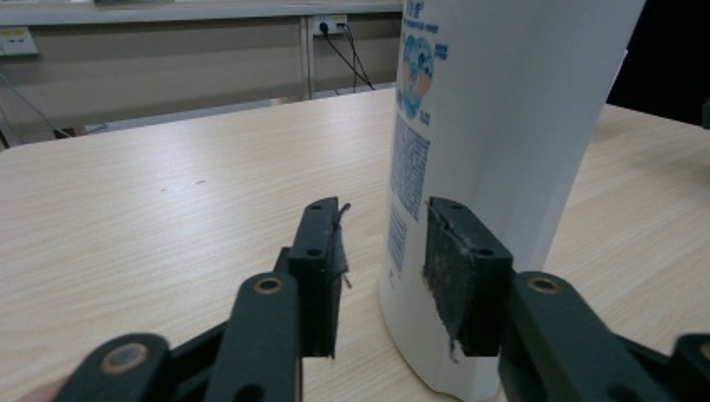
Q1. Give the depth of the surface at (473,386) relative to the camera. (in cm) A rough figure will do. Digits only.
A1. 17

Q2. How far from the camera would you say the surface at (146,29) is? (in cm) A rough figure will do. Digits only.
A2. 124

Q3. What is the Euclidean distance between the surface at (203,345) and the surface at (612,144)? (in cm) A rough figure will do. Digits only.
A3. 52

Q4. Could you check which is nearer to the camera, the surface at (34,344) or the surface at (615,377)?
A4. surface at (615,377)

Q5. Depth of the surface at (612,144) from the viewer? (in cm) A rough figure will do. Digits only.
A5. 44

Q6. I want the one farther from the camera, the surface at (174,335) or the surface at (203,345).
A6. surface at (174,335)

